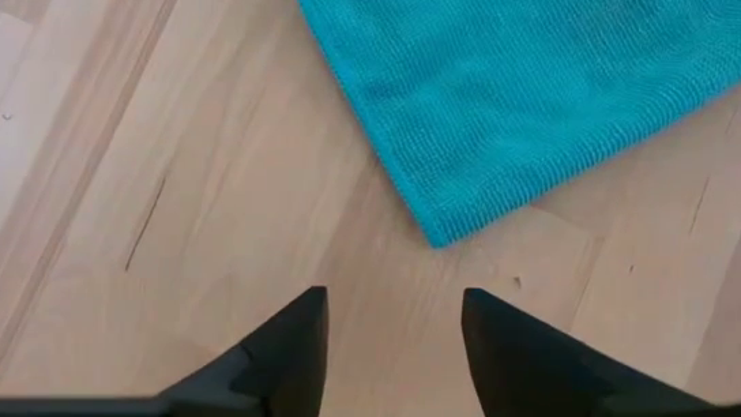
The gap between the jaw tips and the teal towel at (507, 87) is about 10.4 centimetres.
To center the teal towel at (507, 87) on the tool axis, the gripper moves 4.6 centimetres right and 5.1 centimetres up.
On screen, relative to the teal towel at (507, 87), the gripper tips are lower.
